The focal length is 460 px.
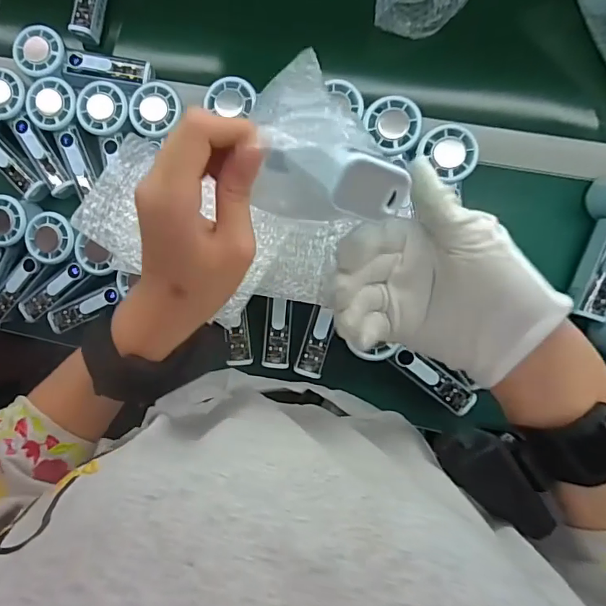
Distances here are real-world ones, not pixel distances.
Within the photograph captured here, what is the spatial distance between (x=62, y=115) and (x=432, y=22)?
1.387 feet

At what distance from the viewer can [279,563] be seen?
16.2 cm

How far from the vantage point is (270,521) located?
0.571 feet

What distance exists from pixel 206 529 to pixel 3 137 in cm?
52.5

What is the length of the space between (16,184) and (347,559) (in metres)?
0.525

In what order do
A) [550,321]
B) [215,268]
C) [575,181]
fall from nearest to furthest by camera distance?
[215,268] → [550,321] → [575,181]

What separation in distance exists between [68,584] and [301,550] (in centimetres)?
7.8

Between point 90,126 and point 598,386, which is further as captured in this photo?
point 90,126

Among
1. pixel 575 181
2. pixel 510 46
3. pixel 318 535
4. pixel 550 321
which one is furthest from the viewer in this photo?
pixel 510 46

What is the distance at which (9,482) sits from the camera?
24.2 centimetres

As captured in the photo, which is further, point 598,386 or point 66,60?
point 66,60

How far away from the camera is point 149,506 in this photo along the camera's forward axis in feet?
0.530

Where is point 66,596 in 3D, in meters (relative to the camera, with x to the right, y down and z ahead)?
(-0.076, 0.093, 0.137)

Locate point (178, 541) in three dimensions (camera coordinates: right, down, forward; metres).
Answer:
(-0.046, 0.082, 0.157)

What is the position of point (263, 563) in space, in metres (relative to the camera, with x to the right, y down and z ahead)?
(-0.016, 0.088, 0.161)

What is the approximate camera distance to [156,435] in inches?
8.24

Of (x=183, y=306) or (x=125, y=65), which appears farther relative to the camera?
(x=125, y=65)

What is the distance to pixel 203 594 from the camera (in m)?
0.148

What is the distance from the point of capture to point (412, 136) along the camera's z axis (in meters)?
0.491

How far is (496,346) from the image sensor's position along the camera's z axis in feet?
0.875

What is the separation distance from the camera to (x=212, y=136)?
0.674 feet

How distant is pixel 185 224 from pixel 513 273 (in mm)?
162

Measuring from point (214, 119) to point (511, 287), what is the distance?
6.53 inches
